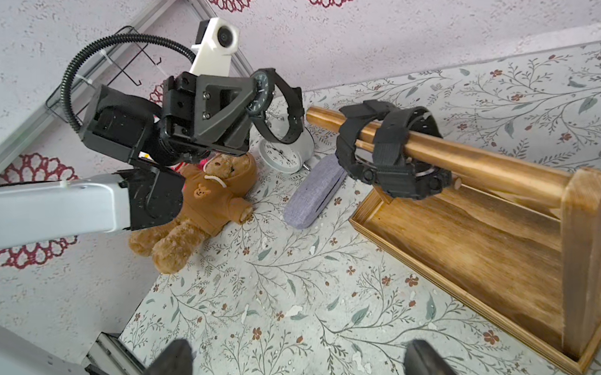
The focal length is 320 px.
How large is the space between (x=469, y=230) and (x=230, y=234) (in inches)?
18.06

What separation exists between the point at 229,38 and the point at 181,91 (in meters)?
0.090

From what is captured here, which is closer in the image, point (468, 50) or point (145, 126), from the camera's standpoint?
point (145, 126)

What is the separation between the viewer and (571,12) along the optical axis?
509mm

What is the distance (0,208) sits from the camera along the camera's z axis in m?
0.304

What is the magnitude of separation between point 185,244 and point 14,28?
0.488 m

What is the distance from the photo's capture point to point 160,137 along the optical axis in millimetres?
360

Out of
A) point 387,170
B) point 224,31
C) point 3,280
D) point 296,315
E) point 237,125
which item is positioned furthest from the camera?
point 3,280

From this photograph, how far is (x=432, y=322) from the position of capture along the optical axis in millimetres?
386

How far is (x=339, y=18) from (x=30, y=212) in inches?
25.46

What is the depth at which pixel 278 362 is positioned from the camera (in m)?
0.459

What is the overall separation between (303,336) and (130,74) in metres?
0.639

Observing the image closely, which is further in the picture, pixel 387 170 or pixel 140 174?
pixel 140 174

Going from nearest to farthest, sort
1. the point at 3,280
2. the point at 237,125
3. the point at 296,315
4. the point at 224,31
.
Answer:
the point at 237,125 < the point at 224,31 < the point at 296,315 < the point at 3,280

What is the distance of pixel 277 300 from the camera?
522 mm

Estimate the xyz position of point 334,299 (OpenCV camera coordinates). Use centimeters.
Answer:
(4.9, 15.2, 47.1)

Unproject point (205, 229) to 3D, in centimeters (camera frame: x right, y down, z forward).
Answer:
(-20.4, 8.2, 67.9)

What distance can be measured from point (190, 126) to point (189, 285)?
42.4cm

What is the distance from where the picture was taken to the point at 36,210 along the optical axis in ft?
1.057

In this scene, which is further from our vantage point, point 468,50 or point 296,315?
point 468,50

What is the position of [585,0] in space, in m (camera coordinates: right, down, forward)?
(0.444, -0.273, 0.489)

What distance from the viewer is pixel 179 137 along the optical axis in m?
0.337

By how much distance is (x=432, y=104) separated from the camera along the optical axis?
598mm
